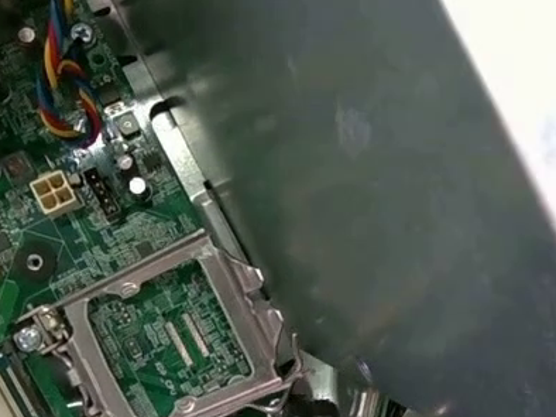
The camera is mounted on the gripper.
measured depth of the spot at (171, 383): 6.7 in.
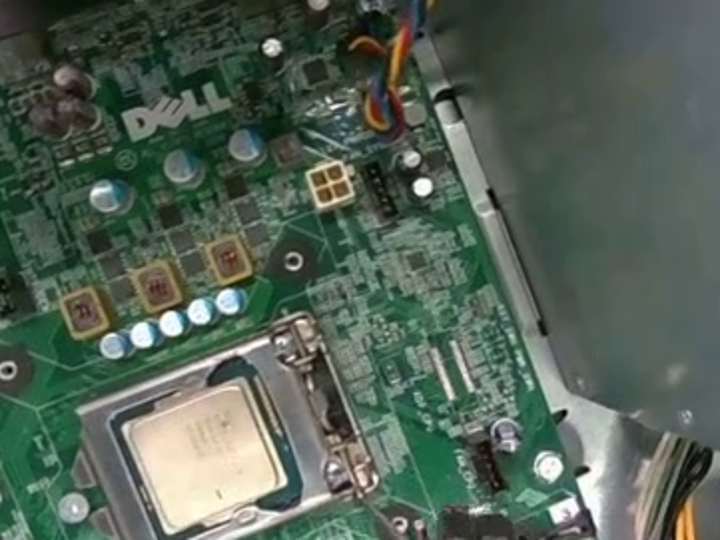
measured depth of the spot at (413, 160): 7.9 in.
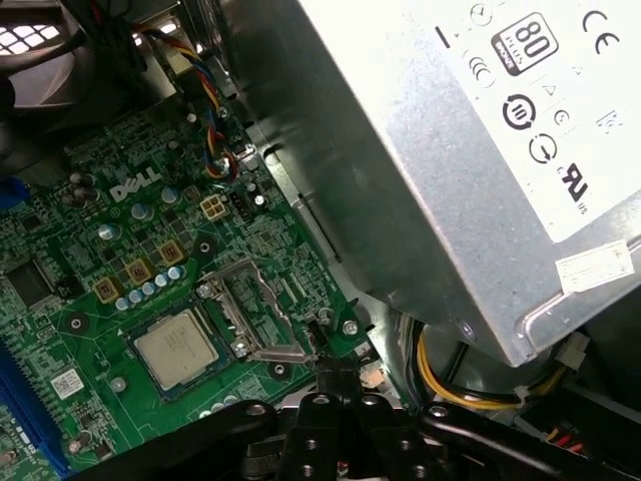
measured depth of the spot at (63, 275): 7.9 in.
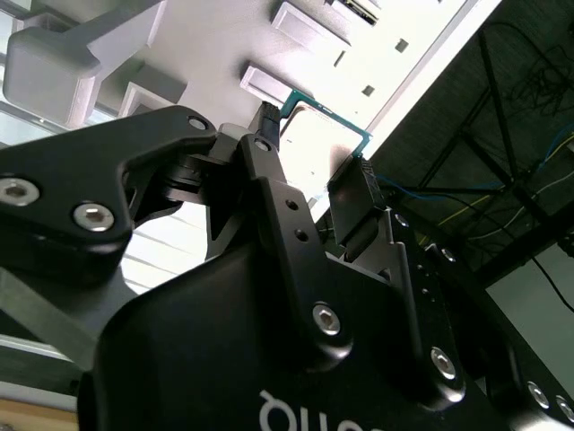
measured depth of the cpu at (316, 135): 5.8 in.
